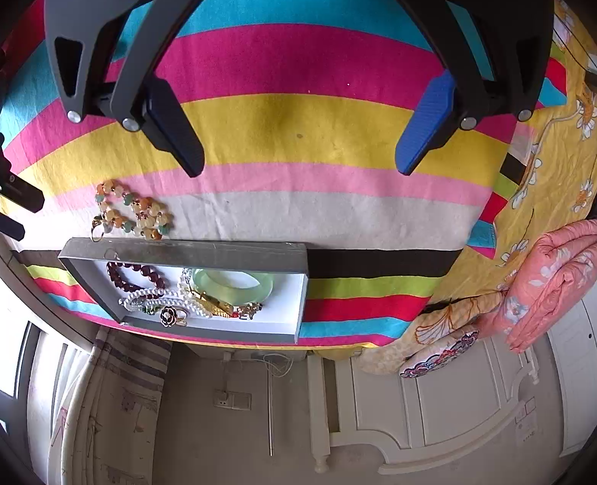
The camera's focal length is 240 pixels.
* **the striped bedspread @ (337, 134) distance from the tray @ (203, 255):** 0.137 m
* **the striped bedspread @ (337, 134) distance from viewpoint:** 0.134 m
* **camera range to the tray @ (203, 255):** 0.182 m
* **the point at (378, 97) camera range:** 0.115 m
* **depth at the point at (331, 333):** 0.361 m
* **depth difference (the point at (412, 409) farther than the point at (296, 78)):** 0.685 m
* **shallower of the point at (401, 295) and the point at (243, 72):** The point at (243, 72)
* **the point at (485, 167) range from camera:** 0.143 m
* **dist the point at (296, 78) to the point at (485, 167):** 0.164 m
